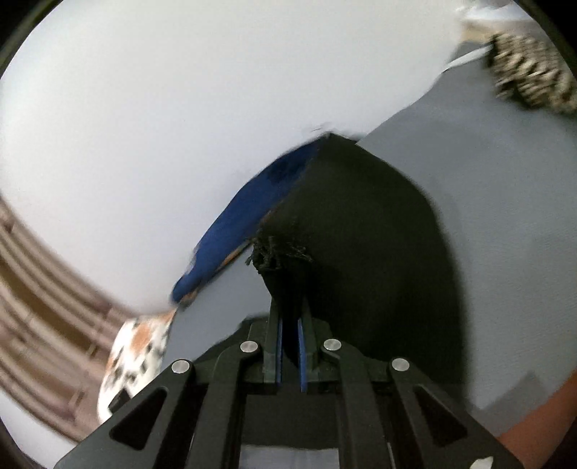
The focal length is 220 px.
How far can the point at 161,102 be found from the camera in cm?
45.5

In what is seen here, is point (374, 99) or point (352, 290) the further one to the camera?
point (374, 99)

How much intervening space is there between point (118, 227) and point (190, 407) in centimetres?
91.4

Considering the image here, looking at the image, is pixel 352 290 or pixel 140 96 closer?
pixel 352 290

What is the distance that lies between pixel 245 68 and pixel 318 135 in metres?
0.265

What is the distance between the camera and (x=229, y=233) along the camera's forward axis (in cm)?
60.1

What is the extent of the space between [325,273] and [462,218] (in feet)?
0.612

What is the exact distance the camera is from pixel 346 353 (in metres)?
0.074

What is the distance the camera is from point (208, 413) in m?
0.046

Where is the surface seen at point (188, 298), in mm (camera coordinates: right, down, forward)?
(-374, 209, 775)

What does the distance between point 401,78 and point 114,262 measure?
1303 mm

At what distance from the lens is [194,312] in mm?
684

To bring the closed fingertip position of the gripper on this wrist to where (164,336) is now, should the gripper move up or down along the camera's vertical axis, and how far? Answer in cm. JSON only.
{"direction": "down", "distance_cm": 35.8}

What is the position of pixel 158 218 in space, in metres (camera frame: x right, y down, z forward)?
(-0.453, -0.088, 0.694)

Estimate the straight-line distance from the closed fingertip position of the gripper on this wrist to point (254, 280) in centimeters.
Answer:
36.8

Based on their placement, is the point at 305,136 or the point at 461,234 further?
the point at 305,136

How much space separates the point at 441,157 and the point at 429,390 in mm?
327

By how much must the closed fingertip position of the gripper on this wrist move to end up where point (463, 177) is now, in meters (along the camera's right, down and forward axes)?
(0.226, -0.121, 0.082)

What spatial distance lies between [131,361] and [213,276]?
570mm

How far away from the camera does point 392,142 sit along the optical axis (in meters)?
0.373

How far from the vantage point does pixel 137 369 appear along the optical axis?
2.118 feet

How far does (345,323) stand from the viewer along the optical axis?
0.128 m

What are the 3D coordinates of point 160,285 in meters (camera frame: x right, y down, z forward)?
(-0.599, 0.202, 0.928)

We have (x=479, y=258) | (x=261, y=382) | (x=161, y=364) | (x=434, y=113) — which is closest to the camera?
(x=261, y=382)

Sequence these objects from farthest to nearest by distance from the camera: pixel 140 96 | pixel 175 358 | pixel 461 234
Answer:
1. pixel 175 358
2. pixel 140 96
3. pixel 461 234

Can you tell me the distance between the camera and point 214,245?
0.627 m

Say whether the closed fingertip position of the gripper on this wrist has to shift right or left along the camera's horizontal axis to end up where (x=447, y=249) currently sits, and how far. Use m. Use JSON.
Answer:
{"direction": "right", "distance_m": 0.164}
